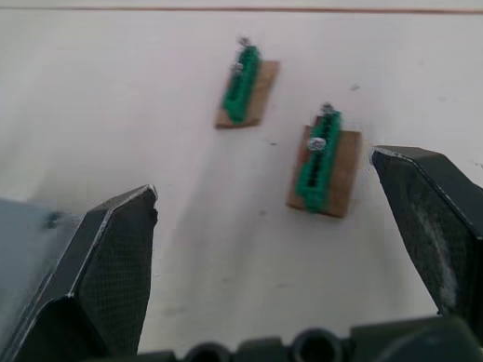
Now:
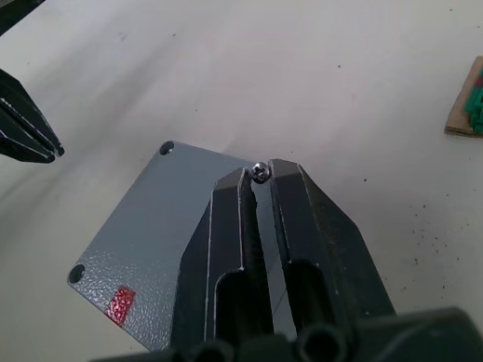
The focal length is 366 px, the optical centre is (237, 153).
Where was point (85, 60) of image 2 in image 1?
out of view
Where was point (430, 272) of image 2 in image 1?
[218, 217]
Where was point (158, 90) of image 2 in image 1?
out of view
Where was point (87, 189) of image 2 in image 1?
out of view
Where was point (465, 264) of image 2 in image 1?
[244, 202]
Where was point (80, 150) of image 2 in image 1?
out of view
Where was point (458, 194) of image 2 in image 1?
[234, 146]
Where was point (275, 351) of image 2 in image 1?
on the gripper
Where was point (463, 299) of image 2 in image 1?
[245, 231]
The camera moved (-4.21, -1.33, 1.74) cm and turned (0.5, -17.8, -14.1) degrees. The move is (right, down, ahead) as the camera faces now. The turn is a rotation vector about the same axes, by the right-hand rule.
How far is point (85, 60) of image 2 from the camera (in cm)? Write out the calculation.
Same point in image 1: out of view, so can't triangulate
Estimated depth ≈ 36.9 cm
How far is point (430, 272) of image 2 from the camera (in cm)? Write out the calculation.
Same point in image 1: (218, 217)
Lens distortion: small
Corrected for the turn = (218, 217) rotated by (-0.5, 17.8, 14.1) degrees = (317, 230)
Parallax in x = 317 - 430 = -113 px
Pixels from centre = 317 - 237 = 80 px
Depth = (focal length · move right - pixels from centre · move ahead) / parallax = (366 · (-4.21) - 80 · 1.74) / (-113) = (-1540.86 - 139.2) / (-113) = -1680.06 / (-113) = 14.9 cm
